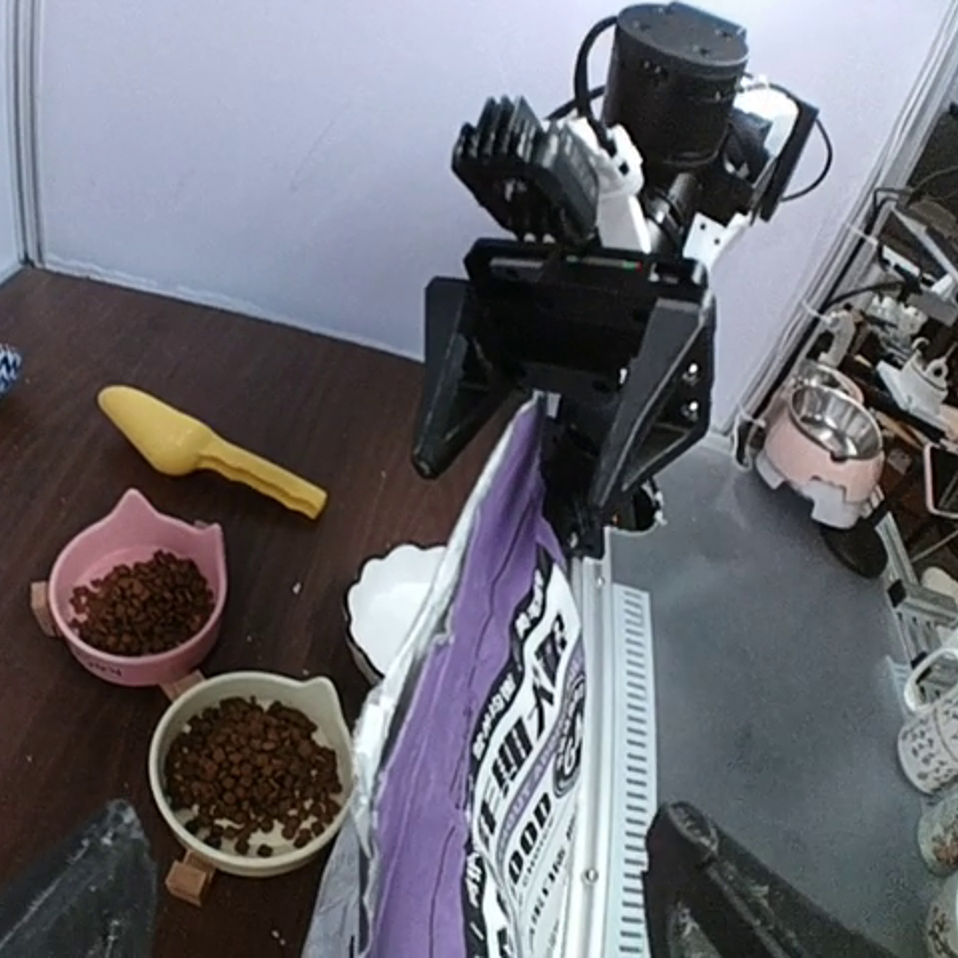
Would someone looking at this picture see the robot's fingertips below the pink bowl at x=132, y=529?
Yes.
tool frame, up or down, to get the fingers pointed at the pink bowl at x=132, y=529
Go down.
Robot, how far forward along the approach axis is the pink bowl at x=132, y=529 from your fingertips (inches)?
Approximately 14.3 inches.
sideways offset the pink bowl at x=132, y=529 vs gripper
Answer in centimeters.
About 20.0 centimeters to the left, I think.
